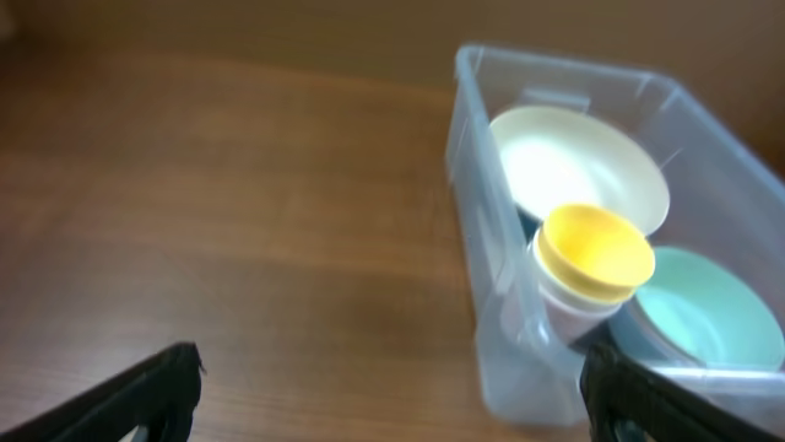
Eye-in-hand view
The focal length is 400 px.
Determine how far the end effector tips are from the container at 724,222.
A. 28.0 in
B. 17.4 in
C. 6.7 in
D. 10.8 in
B. 17.4 in
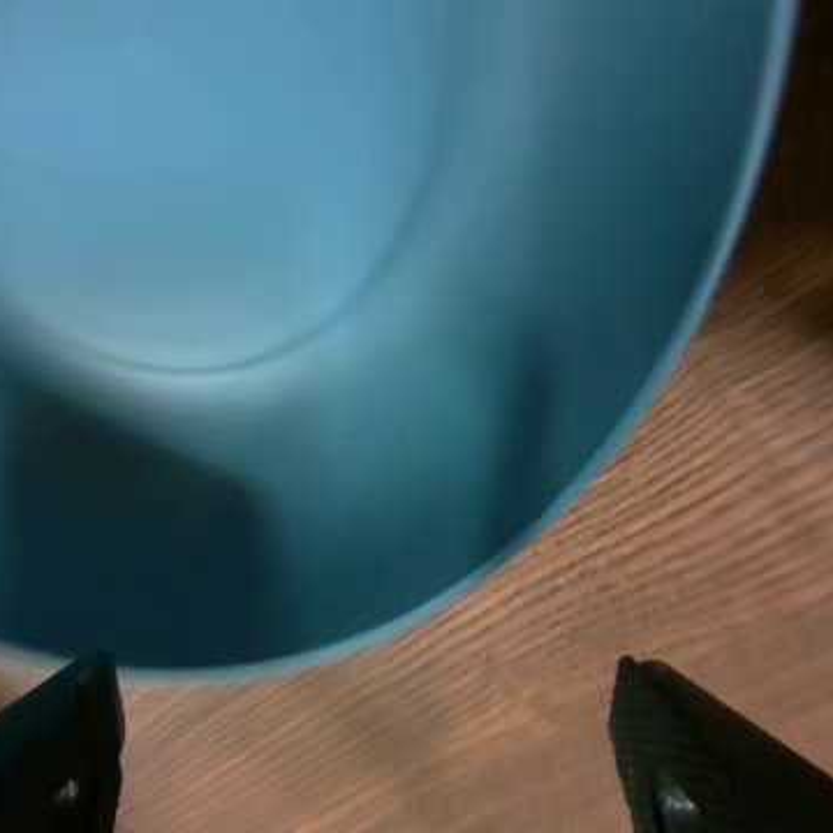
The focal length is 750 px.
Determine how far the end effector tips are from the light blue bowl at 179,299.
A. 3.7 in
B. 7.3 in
A. 3.7 in
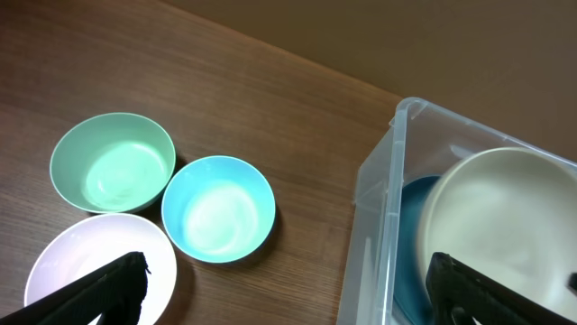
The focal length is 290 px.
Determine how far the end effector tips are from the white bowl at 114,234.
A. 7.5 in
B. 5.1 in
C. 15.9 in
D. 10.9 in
D. 10.9 in
